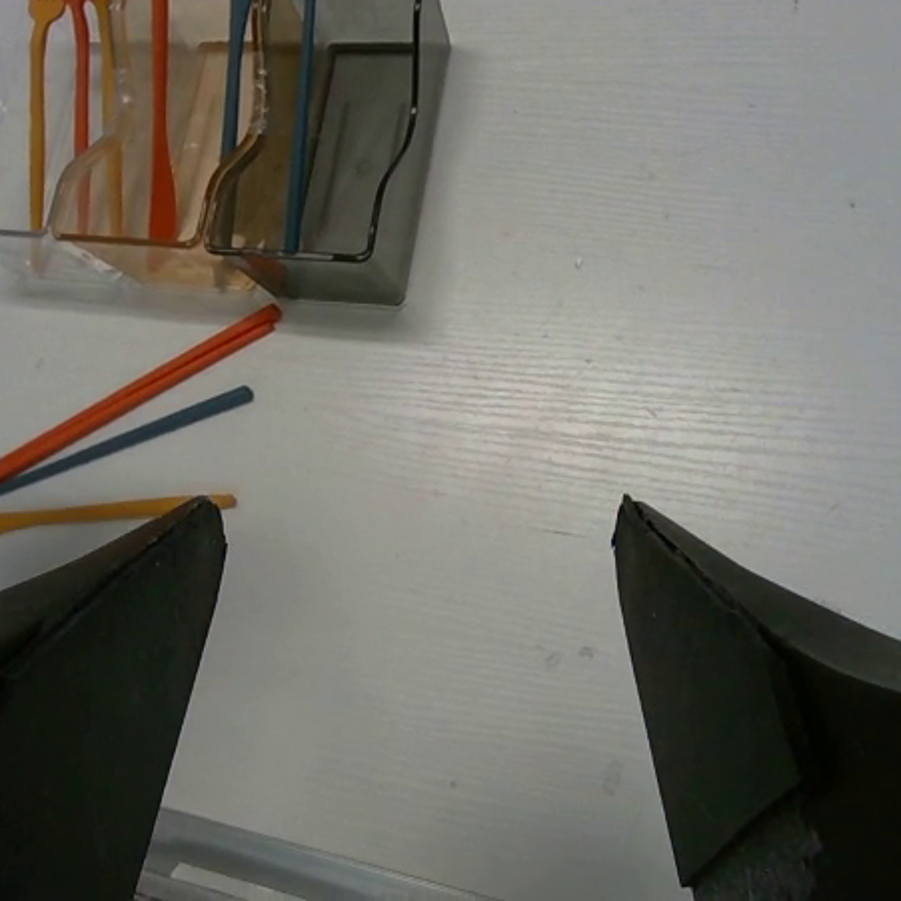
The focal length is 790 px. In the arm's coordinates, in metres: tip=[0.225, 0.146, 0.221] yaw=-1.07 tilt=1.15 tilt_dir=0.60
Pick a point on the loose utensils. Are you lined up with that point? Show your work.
Loose utensils: at (110, 442)
Spot straight below the gripper: (543, 587)
Offset right in the picture ≈ -0.225 m
Offset up in the picture ≈ 0.075 m
Picture right, in the arm's axes = (cos(yaw), sin(yaw)) = (cos(-1.07), sin(-1.07)) = (0.480, -0.877)
Picture up, in the arm's axes = (-sin(yaw), cos(yaw)) = (0.877, 0.480)
Move = offset right × picture right + offset up × picture up = -0.225 × (0.480, -0.877) + 0.075 × (0.877, 0.480) = (-0.042, 0.233) m
Target = tip + move = (0.225, 0.146) + (-0.042, 0.233) = (0.183, 0.379) m
Length of the move = √((-0.042)² + 0.233²) = 0.237 m
Lined up (within 0.02 m)? 0.237 ≥ 0.02, so no
